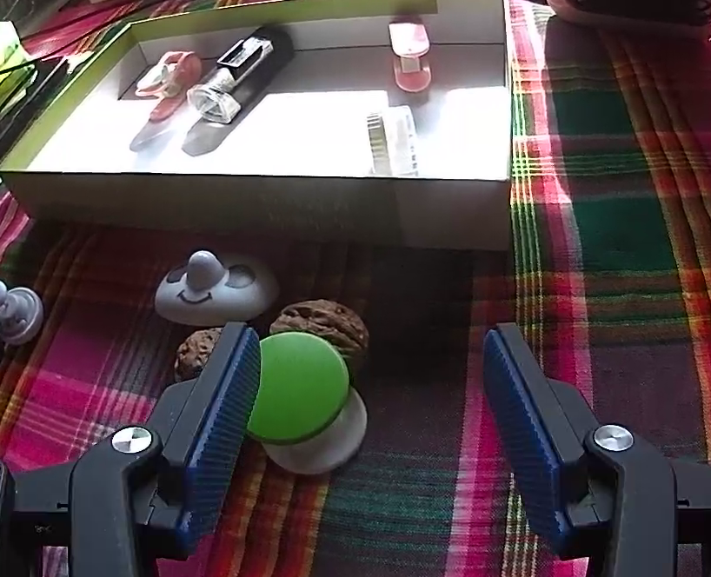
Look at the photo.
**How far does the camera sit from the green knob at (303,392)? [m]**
0.138 metres

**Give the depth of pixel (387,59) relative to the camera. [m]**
0.270 metres

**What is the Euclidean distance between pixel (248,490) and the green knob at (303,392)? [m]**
0.043 metres

